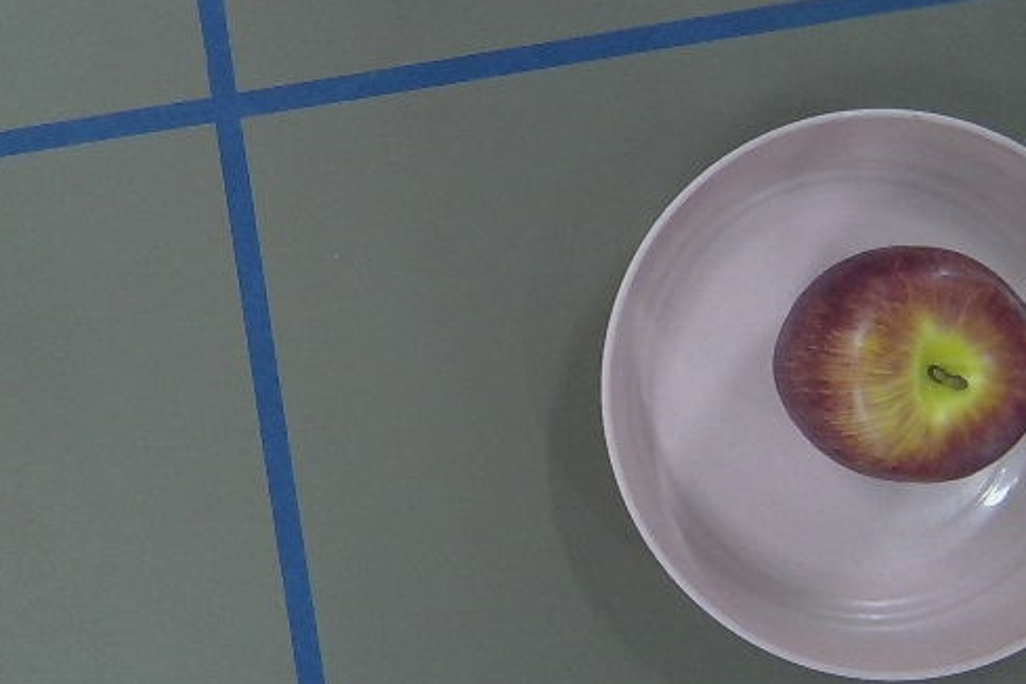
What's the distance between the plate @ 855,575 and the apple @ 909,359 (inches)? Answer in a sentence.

The estimated distance from the apple @ 909,359 to the plate @ 855,575 is 4.1 in.

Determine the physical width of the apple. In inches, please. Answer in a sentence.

The apple is roughly 3.1 in across.

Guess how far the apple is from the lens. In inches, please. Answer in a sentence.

The apple sits 11.8 in from the camera.

